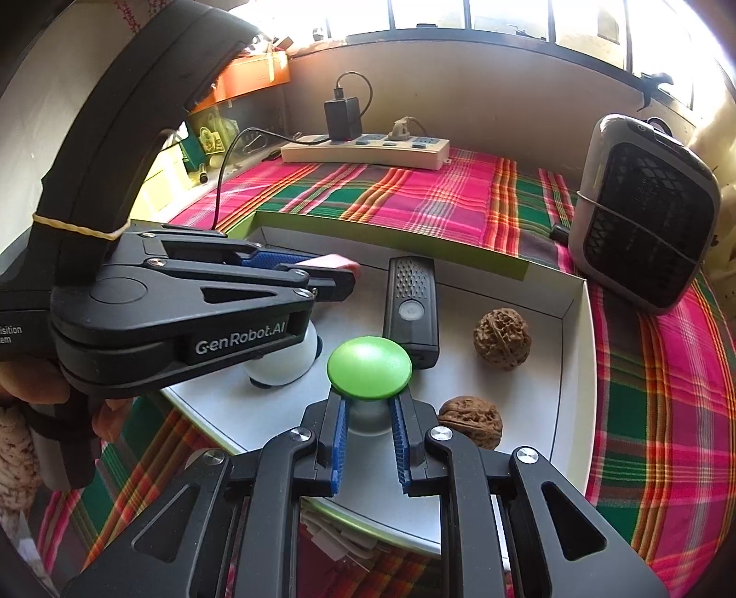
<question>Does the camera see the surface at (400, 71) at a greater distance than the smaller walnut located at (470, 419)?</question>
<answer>yep</answer>
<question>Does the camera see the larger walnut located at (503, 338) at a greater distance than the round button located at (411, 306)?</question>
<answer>nope</answer>
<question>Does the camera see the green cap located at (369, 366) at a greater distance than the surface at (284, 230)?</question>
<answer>nope</answer>
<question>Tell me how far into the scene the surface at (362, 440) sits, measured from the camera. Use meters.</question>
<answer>It's about 0.119 meters away.</answer>
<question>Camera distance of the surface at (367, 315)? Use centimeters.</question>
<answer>It's 16.7 centimeters away.</answer>
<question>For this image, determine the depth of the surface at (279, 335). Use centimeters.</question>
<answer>Close to 9.2 centimeters.</answer>
